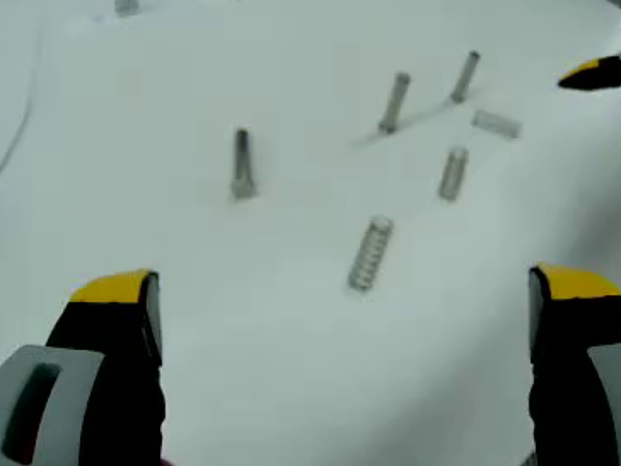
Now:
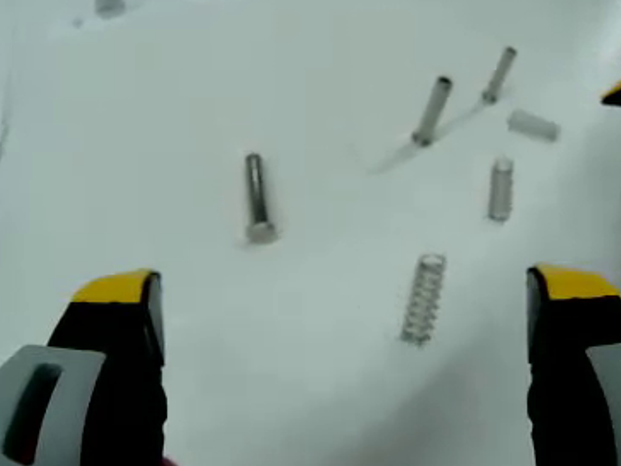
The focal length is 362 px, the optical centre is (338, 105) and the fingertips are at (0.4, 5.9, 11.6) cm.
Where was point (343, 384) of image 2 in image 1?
[306, 337]
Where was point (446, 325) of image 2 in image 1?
[389, 279]
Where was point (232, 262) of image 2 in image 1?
[217, 212]
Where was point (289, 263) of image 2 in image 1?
[263, 218]
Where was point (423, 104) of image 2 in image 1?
[388, 98]
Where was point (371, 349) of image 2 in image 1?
[325, 297]
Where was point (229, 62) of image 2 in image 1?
[228, 57]
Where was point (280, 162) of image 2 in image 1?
[264, 138]
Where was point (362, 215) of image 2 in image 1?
[327, 184]
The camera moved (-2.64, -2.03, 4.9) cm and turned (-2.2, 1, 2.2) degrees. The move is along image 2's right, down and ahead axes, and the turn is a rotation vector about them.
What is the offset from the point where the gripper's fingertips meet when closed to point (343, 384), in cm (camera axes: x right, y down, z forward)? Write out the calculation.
Match in image 1: (306, 337)
Lens distortion: too large to triangulate
Estimated depth ~ 13.7 cm
Right of the camera ~ 0.2 cm
Down from the camera ~ 13.6 cm
From the fingertips = (right, down, depth) - fingertips = (0.2, 13.6, 13.7) - (0.4, 5.9, 11.6) = (-0.2, 7.7, 2.1) cm
Between the fingers? no
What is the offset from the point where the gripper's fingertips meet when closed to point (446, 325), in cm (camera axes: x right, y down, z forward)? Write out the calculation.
Match in image 1: (389, 279)
Lens distortion: too large to triangulate
Estimated depth ~ 16.7 cm
Right of the camera ~ 5.9 cm
Down from the camera ~ 12.2 cm
From the fingertips = (right, down, depth) - fingertips = (5.9, 12.2, 16.7) - (0.4, 5.9, 11.6) = (5.5, 6.3, 5.1) cm
Between the fingers? no
